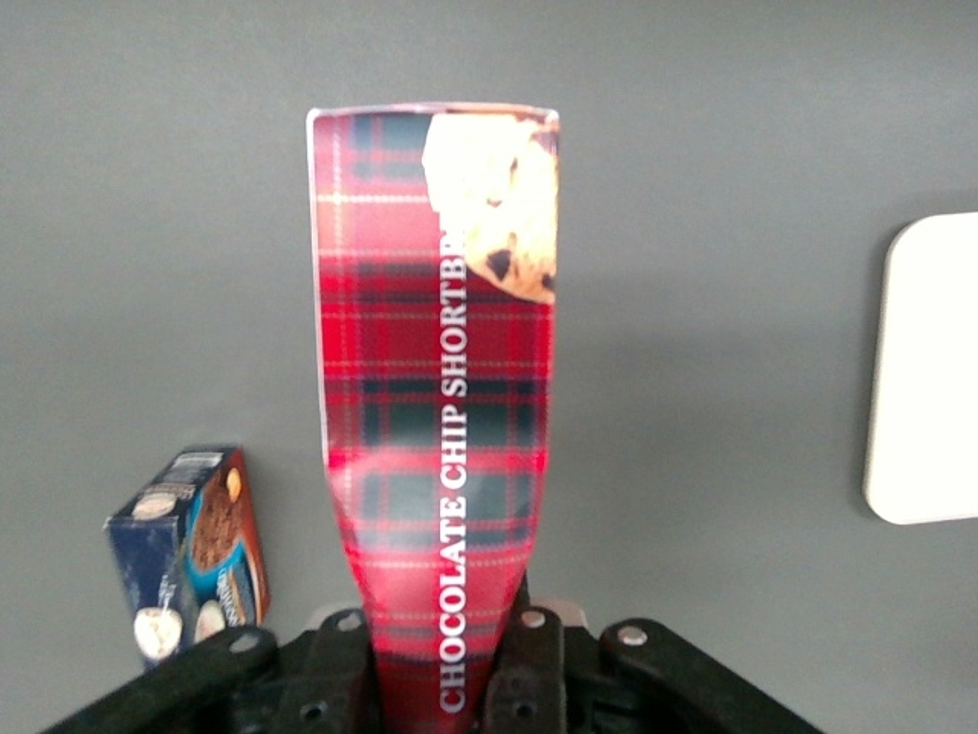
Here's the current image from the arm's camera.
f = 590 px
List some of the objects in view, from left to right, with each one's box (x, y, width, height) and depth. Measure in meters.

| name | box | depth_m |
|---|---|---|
| small blue snack box | [105, 447, 165, 220] | 0.389 |
| white rectangular object | [865, 213, 113, 312] | 0.519 |

